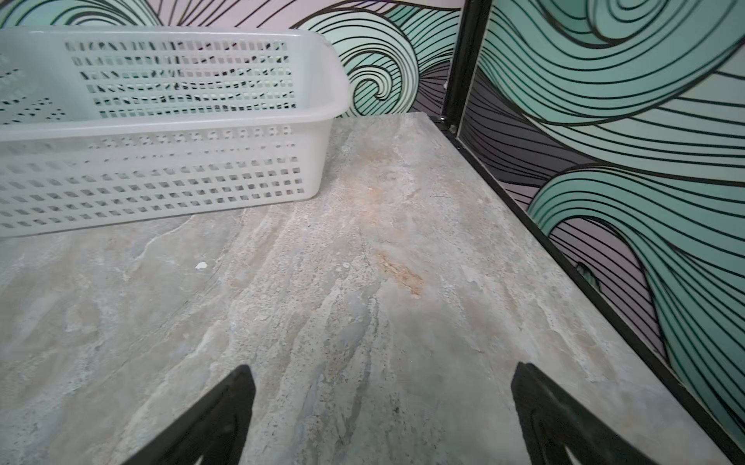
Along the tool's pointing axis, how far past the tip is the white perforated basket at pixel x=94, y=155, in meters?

0.118 m.

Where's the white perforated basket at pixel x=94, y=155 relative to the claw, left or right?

Left.

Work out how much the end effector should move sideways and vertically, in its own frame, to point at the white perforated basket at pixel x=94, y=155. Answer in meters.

0.196 m to the left, 0.051 m up.

